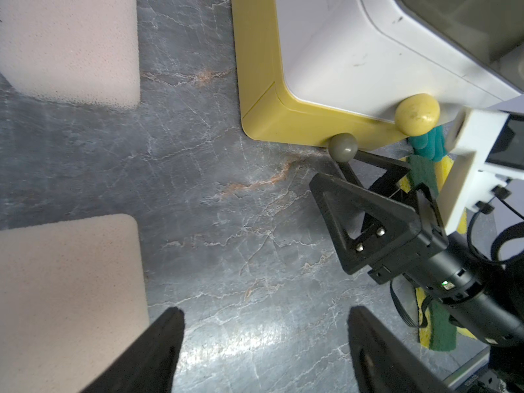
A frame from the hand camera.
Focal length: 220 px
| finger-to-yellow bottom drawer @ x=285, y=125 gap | 0.138 m |
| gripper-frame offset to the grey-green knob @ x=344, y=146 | 0.077 m to the right; 0.032 m up; 0.139 m forward |
